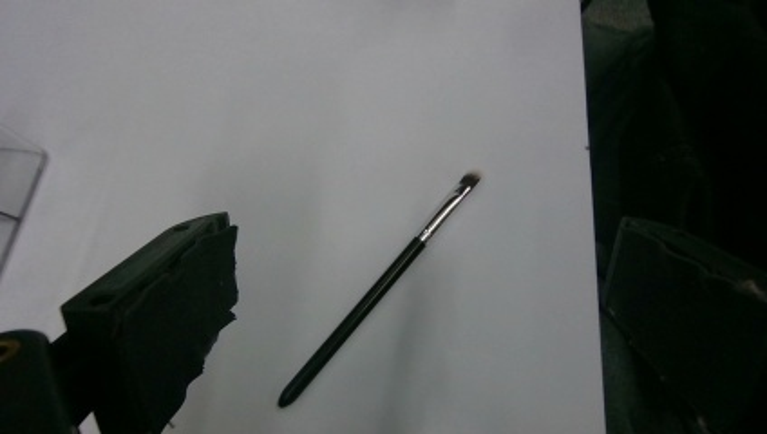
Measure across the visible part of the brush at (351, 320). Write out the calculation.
Actual size ≈ 15.5 cm
Edges: (279, 406), (476, 174)
Size in the image = √((476 - 279)² + (406 - 174)²) = 304 px
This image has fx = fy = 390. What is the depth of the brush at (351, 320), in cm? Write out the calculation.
Distance from the camera = focal length · actual size / size in the image = 390 · 15.5 / 304 = 19.9 cm
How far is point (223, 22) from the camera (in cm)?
25.6
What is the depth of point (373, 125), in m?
0.23
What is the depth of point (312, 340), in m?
0.19
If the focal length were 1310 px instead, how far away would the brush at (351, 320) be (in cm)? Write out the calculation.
Distance from the camera = focal length · actual size / size in the image = 1310 · 15.5 / 304 = 66.8 cm
